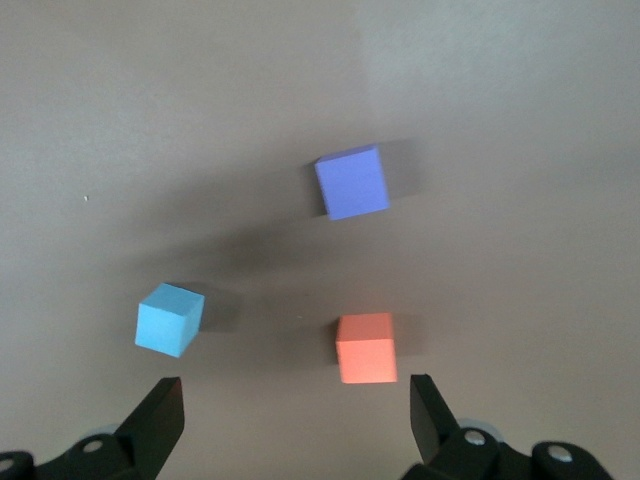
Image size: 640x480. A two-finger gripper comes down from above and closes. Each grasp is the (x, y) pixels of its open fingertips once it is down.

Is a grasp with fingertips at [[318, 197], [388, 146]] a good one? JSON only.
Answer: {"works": true}

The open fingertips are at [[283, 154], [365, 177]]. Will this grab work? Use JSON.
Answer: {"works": false, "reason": "finger_hits_object"}

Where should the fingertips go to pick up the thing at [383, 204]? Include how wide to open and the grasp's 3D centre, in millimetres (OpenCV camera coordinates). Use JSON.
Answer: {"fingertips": [[317, 188], [392, 170]], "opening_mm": 81, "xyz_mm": [33, -65, 407]}

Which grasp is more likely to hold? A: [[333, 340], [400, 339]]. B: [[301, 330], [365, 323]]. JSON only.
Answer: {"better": "A", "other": "finger_hits_object"}

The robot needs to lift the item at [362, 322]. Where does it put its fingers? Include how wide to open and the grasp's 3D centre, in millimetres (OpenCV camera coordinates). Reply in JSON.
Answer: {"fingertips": [[333, 348], [402, 345]], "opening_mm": 85, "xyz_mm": [56, 130, 479]}

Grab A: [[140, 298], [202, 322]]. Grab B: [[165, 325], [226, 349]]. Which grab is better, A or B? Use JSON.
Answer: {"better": "A", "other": "finger_hits_object"}

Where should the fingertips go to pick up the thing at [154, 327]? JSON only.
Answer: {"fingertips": [[145, 294], [197, 341]]}

